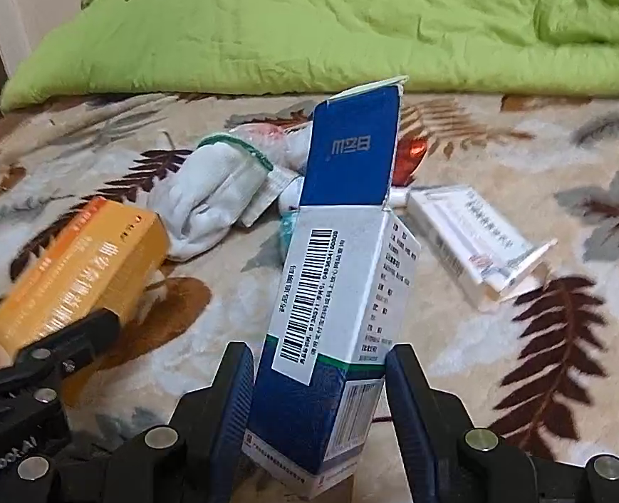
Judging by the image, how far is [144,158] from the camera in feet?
1.434

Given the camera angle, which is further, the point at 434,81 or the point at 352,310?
the point at 434,81

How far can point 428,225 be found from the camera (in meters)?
0.290

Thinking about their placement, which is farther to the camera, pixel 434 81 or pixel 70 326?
pixel 434 81

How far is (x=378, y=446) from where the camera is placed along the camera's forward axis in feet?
0.586

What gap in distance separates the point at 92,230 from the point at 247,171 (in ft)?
0.399

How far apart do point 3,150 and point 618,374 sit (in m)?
0.774

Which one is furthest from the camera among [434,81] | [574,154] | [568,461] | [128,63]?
[128,63]

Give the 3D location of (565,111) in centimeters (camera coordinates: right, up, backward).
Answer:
(30.6, 16.6, -43.8)

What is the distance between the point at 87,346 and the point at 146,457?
0.326 ft

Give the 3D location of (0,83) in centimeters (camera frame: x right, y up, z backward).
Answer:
(-90.5, 48.1, -97.1)

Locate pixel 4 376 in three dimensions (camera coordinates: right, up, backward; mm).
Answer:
(-102, -42, -116)

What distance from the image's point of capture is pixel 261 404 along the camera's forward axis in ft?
0.386

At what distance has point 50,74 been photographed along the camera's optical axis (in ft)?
2.040

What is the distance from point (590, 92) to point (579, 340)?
420 millimetres

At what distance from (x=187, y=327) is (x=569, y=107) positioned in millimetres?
494

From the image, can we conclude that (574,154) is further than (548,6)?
No

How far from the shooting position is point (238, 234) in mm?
324

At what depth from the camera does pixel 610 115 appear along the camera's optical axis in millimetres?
427

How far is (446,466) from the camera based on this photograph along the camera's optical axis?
7.2cm

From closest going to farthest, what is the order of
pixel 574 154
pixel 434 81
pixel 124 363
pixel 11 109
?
1. pixel 124 363
2. pixel 574 154
3. pixel 434 81
4. pixel 11 109

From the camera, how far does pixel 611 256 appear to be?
0.252 m

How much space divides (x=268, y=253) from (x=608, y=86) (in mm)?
493
